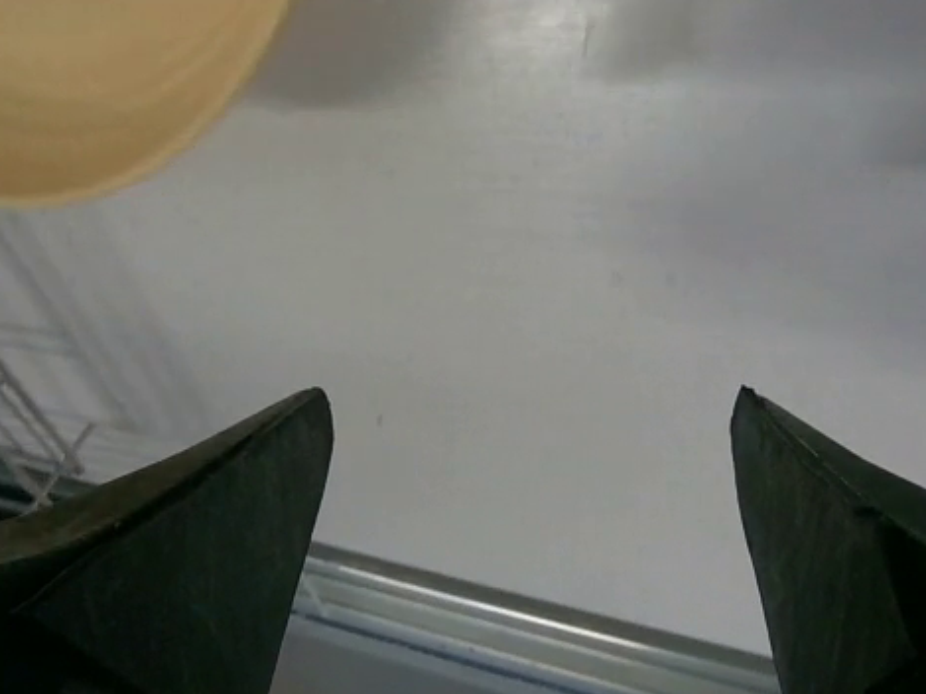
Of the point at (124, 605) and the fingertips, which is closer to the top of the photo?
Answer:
The fingertips.
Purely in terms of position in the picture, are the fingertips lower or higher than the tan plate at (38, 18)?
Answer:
Lower.
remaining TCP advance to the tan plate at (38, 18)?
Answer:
Roughly 4 inches.
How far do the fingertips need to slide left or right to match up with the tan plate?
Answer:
5 inches to the left.
